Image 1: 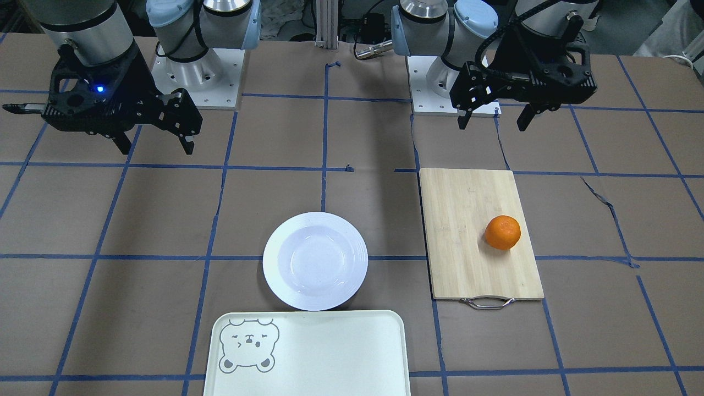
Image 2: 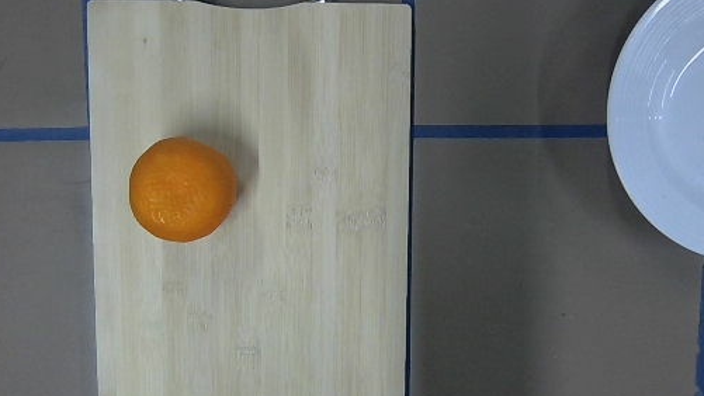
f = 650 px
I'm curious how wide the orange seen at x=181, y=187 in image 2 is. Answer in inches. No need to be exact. 3 inches
